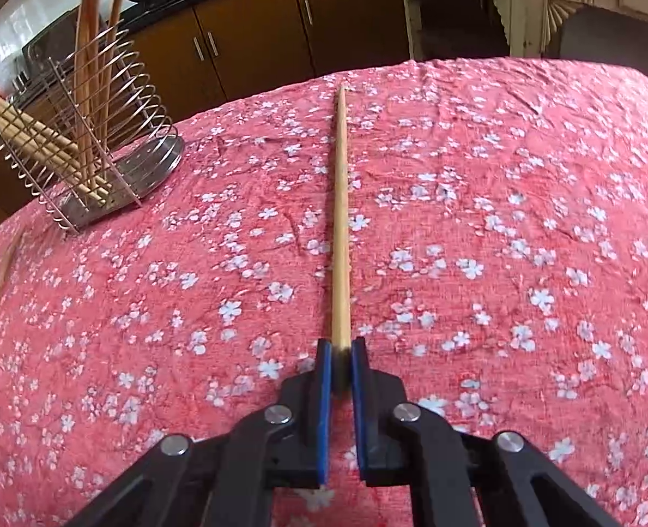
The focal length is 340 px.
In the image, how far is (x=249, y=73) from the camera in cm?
113.3

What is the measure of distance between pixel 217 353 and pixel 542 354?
136 millimetres

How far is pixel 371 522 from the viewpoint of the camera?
86mm

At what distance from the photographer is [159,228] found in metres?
0.201

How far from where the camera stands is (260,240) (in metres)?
0.175

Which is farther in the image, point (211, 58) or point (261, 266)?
point (211, 58)

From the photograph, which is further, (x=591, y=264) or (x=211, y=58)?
(x=211, y=58)

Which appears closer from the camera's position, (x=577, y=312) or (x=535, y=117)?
(x=577, y=312)

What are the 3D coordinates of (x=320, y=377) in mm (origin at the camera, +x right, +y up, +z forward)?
(-1, -34, 96)

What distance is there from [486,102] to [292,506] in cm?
29.0

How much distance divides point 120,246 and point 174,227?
0.155 feet

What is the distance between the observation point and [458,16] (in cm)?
99.3

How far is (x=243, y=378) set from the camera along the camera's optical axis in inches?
5.05

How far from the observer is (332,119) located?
9.43 inches

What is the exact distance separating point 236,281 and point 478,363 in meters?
0.115

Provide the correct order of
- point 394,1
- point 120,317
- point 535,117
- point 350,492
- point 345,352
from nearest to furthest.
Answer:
point 350,492 → point 345,352 → point 120,317 → point 535,117 → point 394,1

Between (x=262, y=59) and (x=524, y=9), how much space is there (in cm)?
97.1

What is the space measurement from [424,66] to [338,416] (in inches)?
12.51

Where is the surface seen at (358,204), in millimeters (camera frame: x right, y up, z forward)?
(18, 32, 177)

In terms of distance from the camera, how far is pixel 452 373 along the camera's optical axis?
113 mm

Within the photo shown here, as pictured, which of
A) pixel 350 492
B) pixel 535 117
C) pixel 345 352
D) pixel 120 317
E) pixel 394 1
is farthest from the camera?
pixel 394 1

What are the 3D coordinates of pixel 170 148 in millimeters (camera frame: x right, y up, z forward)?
(-120, 89, 230)

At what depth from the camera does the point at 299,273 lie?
15.6 centimetres
